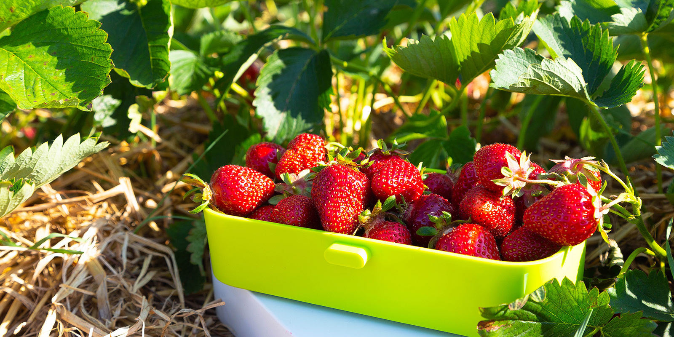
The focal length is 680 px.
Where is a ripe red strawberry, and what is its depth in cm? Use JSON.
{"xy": [563, 215], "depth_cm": 30.5}
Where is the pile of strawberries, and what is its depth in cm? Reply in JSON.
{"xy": [417, 198], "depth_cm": 35.8}
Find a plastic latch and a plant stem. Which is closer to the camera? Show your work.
Plastic latch: pixel (346, 255), depth: about 32.6 cm
Plant stem: pixel (654, 101), depth: about 40.7 cm
Depths: 32.6 < 40.7
Answer: plastic latch
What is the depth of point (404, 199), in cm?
35.3
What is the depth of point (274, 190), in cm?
38.1
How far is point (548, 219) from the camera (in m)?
0.309
